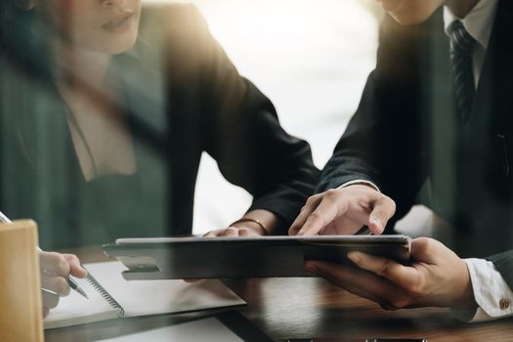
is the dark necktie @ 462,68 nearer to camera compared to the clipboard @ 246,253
no
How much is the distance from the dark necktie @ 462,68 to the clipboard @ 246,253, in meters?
Roughly 0.56 metres in a straight line.
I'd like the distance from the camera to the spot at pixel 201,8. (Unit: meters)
The spot at pixel 201,8 sits about 1.53 metres away.
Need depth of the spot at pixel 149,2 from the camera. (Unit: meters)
Roughly 1.52 metres.
